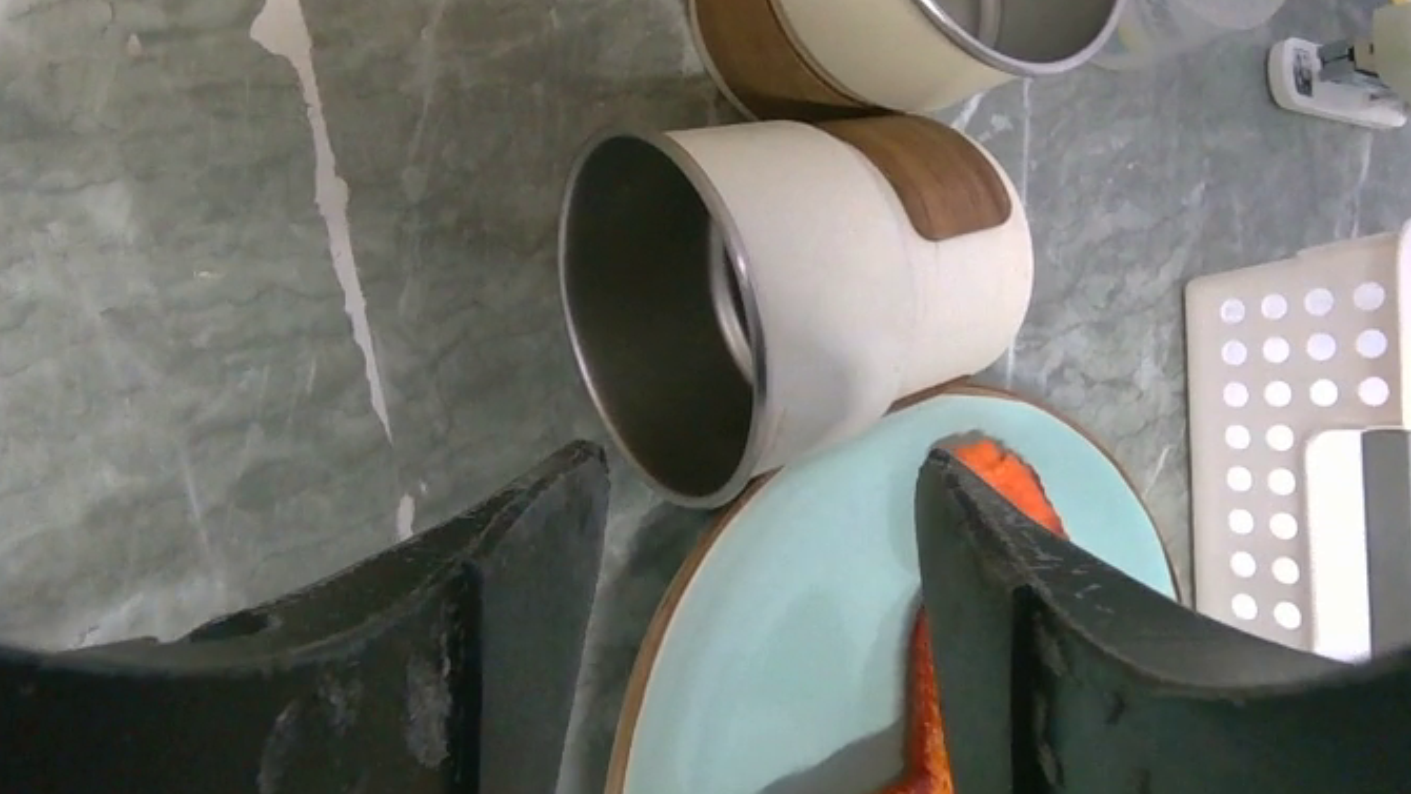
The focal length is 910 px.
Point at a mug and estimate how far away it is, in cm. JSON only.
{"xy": [795, 257], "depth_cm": 16.0}
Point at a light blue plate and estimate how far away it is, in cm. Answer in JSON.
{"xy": [757, 742], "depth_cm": 22.2}
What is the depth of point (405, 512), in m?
0.191
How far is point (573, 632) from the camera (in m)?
0.129
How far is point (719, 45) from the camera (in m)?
0.225
